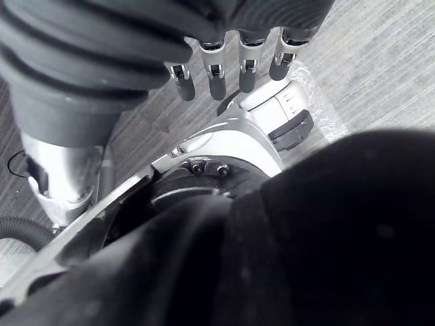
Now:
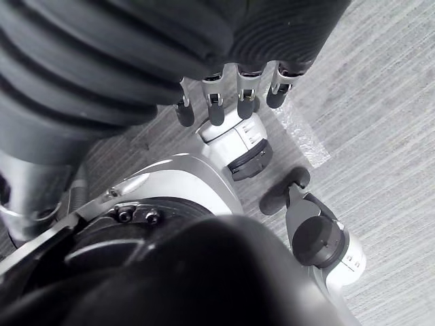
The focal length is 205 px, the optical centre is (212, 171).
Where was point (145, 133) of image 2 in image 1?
[165, 115]
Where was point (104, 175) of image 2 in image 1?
[128, 156]
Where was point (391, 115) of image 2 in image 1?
[423, 95]
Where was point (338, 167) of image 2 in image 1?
hidden
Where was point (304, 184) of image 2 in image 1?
hidden
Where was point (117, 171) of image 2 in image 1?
[140, 152]
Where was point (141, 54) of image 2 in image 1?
on the gripper
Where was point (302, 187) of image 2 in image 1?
hidden
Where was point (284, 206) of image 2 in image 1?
hidden
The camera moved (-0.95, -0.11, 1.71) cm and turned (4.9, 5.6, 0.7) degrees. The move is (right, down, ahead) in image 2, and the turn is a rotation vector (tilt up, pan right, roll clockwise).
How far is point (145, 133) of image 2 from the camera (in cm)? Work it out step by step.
Same point in image 1: (165, 115)
Lens distortion: small
Corrected for the turn = (165, 115) rotated by (-4.9, -5.6, -0.7) degrees = (144, 133)
Disparity in x = 144 - 145 = -1 px, too small to triangulate
Estimated depth ~ 67.8 cm
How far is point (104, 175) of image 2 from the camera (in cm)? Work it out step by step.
Same point in image 1: (128, 156)
Lens distortion: small
Corrected for the turn = (128, 156) rotated by (-4.9, -5.6, -0.7) degrees = (104, 174)
Disparity in y = 174 - 175 = -1 px, too small to triangulate
Estimated depth ~ 72.9 cm
